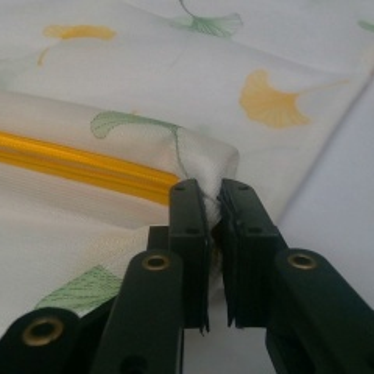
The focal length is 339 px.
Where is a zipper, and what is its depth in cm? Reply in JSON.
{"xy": [6, 147], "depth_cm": 16.5}
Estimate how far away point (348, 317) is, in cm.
5.5
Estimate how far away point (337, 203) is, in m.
0.156
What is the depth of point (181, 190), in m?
0.101
